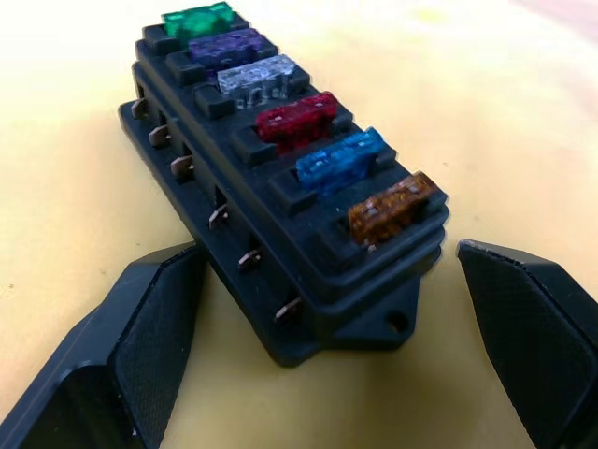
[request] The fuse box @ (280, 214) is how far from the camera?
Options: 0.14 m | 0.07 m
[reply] 0.07 m
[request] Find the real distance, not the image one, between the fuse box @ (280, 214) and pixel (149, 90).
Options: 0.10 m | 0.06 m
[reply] 0.06 m
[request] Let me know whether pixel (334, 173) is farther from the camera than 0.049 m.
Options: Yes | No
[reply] Yes
